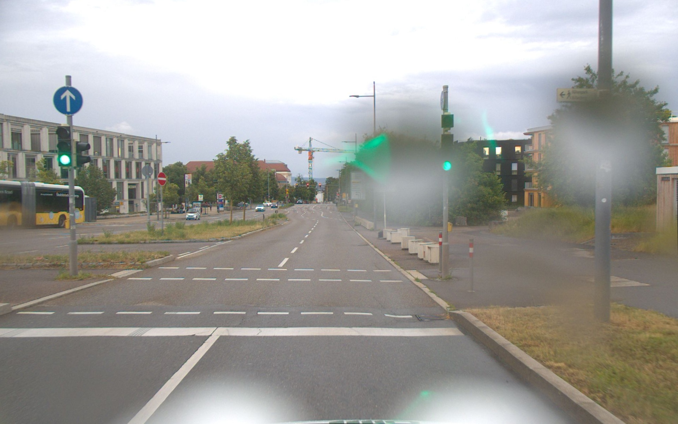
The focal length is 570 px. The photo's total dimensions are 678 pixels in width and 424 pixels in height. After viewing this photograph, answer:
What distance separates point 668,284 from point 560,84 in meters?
6.03

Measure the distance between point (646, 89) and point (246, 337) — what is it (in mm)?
25441

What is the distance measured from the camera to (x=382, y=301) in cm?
999

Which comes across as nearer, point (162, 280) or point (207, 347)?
point (207, 347)

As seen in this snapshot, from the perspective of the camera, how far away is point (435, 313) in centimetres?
890

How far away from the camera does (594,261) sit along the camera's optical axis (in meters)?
15.5

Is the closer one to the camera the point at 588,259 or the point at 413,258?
the point at 588,259

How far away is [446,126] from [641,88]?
60.1 feet

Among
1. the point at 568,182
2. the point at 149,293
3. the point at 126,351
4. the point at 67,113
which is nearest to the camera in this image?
the point at 126,351

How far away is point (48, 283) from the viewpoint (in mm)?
11669

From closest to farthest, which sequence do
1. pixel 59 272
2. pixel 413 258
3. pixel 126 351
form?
pixel 126 351, pixel 59 272, pixel 413 258

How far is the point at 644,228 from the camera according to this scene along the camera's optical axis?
76.7 ft

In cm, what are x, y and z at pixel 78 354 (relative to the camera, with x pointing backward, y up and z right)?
(-591, -144, -276)

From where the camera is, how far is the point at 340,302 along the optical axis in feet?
31.5

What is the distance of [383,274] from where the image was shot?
14085 mm

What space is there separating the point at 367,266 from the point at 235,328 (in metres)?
8.88

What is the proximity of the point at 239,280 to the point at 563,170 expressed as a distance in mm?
19220

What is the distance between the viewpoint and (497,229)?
116 ft

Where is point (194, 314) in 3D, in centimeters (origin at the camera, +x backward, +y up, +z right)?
(-835, -148, -220)

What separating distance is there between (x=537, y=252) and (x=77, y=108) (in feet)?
46.8

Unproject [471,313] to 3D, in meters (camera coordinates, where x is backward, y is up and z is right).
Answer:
(-8.03, -1.41, 1.79)

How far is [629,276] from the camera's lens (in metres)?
12.1

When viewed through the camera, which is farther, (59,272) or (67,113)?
(59,272)
